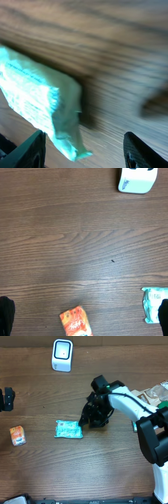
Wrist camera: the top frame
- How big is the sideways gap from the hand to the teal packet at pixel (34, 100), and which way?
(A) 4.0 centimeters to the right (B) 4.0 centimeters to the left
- B
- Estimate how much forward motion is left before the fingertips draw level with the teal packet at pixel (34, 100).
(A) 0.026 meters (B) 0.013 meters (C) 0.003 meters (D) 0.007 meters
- A
